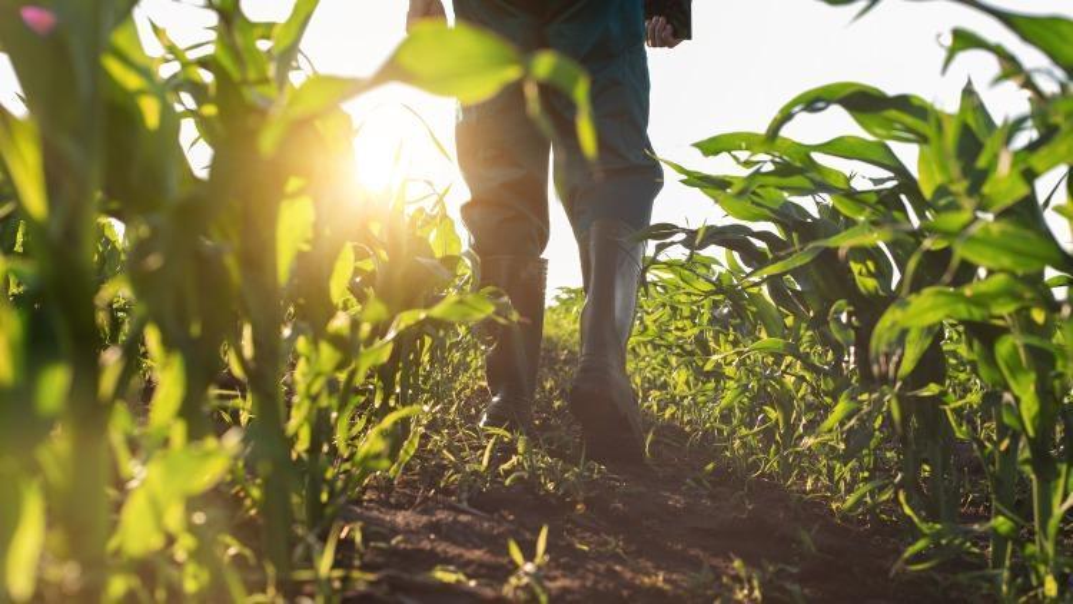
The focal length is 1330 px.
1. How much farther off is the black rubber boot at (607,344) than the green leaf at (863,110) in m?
0.73
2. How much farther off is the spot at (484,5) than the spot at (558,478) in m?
0.67
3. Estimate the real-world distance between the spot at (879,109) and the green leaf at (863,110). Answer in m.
0.02
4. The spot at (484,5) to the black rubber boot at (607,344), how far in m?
0.73
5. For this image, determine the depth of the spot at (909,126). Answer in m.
1.56
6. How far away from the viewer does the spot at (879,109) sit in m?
1.56
